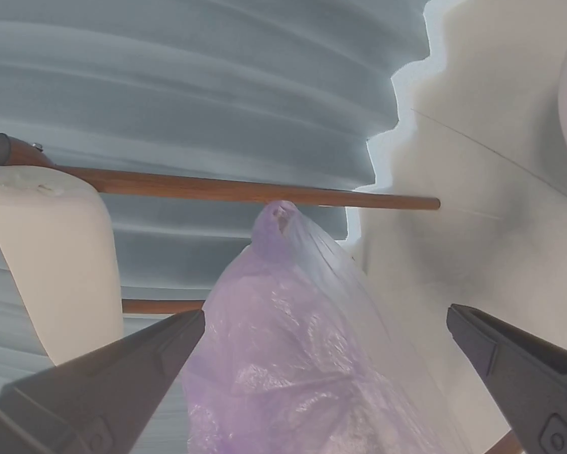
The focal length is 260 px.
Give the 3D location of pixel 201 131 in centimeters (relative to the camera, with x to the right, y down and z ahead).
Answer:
(-17.7, -19.4, 52.0)

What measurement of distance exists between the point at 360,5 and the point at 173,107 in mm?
442

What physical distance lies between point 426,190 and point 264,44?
492 millimetres

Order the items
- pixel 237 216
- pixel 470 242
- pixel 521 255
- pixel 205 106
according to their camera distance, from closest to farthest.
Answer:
pixel 521 255
pixel 470 242
pixel 205 106
pixel 237 216

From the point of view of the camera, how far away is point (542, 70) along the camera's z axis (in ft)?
0.92

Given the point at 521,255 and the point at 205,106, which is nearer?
the point at 521,255

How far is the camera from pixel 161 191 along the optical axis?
1.038ft

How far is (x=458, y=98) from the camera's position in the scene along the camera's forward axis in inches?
18.23

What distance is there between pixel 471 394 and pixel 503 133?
21.18 inches

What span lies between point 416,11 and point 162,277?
39.58 inches

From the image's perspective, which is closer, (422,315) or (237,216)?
(422,315)

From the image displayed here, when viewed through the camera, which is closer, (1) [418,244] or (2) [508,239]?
(2) [508,239]

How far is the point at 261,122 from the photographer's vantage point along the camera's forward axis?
580 millimetres

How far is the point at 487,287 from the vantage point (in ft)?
1.37

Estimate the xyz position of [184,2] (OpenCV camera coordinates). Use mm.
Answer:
(-210, -421, 385)

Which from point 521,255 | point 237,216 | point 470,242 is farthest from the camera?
point 237,216

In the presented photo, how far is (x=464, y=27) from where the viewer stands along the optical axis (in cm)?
41.7

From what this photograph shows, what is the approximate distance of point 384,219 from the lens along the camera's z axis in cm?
68.5

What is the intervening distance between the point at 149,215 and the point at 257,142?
12.16 inches

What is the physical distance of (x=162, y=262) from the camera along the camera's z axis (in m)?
0.72

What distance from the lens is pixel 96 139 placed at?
1.464ft

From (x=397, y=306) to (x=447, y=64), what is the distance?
2.062ft

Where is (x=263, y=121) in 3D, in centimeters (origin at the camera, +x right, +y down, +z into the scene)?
(-5.2, -24.5, 58.3)
